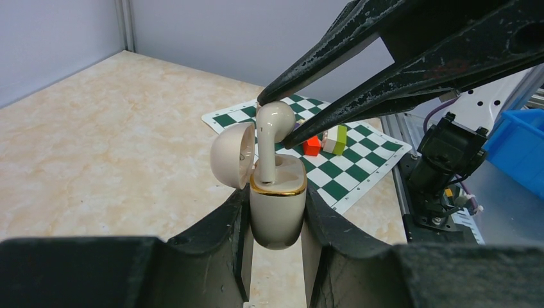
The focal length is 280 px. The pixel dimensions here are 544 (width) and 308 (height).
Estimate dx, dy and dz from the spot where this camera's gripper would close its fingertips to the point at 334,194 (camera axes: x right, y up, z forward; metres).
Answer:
(0.098, -0.049, 0.318)

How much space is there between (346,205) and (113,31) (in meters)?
0.732

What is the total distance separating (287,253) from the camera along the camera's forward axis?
1.200ft

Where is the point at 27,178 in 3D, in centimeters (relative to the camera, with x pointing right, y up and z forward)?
(-34.0, -3.4, 37.3)

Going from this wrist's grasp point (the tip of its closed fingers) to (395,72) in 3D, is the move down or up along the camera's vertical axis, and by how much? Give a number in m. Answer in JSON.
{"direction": "up", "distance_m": 0.046}

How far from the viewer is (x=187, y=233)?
0.266ft

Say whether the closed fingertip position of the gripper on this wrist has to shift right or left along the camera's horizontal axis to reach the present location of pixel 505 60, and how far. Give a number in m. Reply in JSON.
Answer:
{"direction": "right", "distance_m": 0.068}

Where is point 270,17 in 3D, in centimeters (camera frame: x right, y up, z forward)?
(-1.5, 33.6, 68.1)

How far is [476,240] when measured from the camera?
439 millimetres

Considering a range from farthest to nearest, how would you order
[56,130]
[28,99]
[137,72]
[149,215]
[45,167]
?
[137,72]
[28,99]
[56,130]
[45,167]
[149,215]

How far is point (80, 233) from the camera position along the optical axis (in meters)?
0.330

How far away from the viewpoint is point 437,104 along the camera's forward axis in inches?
29.20

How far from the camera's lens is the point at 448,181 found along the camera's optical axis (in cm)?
47.1

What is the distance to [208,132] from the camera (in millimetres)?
532

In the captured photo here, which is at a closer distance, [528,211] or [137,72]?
[528,211]

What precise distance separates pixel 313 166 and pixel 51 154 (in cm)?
42.1

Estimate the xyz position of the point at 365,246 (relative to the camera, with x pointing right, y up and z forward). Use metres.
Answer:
(0.022, -0.023, 0.068)

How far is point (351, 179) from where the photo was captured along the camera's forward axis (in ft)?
1.658

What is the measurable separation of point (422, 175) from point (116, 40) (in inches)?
31.94

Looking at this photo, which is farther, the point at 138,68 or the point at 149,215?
the point at 138,68

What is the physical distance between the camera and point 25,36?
51.2 cm

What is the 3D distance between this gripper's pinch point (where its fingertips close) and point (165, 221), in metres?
0.270

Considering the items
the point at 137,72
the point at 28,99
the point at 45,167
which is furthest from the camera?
the point at 137,72

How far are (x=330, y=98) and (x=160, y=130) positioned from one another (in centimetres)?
46.4

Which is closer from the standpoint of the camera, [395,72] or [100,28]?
[395,72]

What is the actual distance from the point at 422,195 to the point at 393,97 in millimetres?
467

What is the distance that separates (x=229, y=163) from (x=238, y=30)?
2.288 feet
